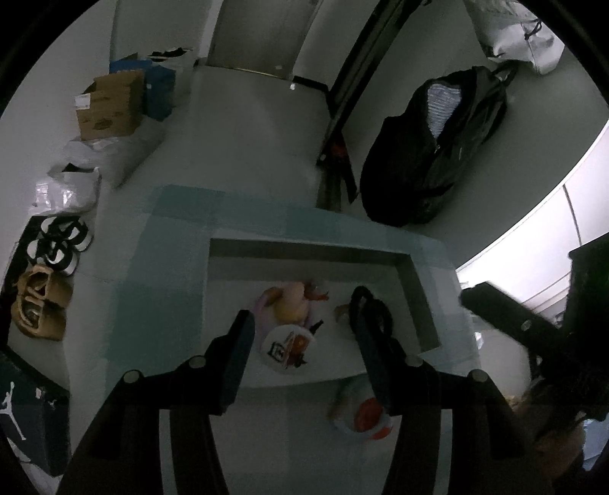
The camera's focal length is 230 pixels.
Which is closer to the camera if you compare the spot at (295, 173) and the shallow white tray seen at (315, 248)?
shallow white tray seen at (315, 248)
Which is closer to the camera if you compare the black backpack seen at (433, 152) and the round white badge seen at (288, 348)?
round white badge
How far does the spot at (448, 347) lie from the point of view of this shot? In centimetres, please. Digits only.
23.6
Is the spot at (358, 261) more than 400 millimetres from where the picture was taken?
No
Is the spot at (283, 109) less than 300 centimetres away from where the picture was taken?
Yes
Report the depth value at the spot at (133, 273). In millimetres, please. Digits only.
160
